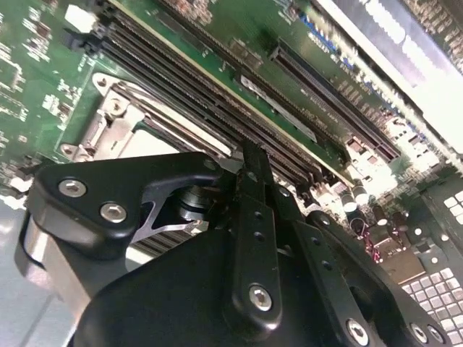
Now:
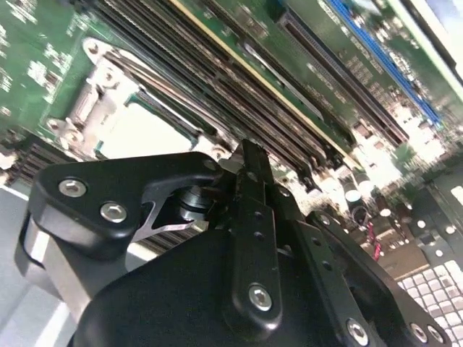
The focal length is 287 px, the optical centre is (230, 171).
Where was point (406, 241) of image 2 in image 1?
[404, 248]
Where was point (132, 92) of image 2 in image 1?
[139, 119]
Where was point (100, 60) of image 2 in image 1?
[108, 92]
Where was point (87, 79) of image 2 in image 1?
[97, 109]
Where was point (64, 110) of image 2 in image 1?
[76, 136]
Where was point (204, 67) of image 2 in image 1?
[204, 96]
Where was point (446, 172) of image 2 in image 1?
[439, 182]
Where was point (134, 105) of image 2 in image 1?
[141, 131]
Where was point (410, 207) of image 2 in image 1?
[407, 215]
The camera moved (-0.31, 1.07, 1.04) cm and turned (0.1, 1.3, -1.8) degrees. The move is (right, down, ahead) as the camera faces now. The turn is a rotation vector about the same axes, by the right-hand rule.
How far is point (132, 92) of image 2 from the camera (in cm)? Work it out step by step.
Same point in image 1: (139, 119)
Lens distortion: small
With the camera's turn undone = (139, 119) rotated by (-0.1, -1.3, 1.8) degrees = (134, 116)
Shift in y = 116 - 92 = 24 px
Pixels from centre = 116 - 171 = -55 px
Depth = (focal length * move down - pixels from centre * move ahead) / shift = (287 * 1.07 - (-55) * 1.04) / 24 = (307.09 - (-57.2)) / 24 = 364.29 / 24 = 15.2 cm
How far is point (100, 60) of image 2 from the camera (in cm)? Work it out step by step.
Same point in image 1: (108, 92)
Lens distortion: small
With the camera's turn undone = (108, 92) rotated by (-0.1, -1.3, 1.8) degrees = (103, 88)
Shift in y = 88 - 60 = 28 px
Pixels from centre = 88 - 171 = -83 px
Depth = (focal length * move down - pixels from centre * move ahead) / shift = (287 * 1.07 - (-83) * 1.04) / 28 = (307.09 - (-86.32)) / 28 = 393.41 / 28 = 14.1 cm
